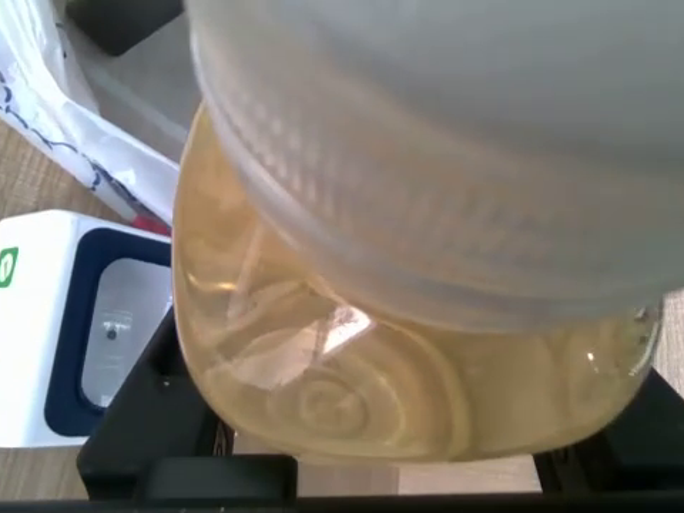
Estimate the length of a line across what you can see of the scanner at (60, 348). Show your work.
Real span ~ 9.4 cm
Endpoints: (35, 446), (95, 219)
Span in pixels = sqrt((95 - 35)**2 + (446 - 219)**2) = 235 px
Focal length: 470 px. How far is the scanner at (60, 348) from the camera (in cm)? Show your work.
Depth = focal length * real span / span in pixels = 470 * 9.4 / 235 = 18.8 cm
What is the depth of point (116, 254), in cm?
20.8
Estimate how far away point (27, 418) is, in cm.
17.9
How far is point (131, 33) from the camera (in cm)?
26.5
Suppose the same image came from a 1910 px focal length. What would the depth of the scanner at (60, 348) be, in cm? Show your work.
Depth = focal length * real span / span in pixels = 1910 * 9.4 / 235 = 76.4 cm
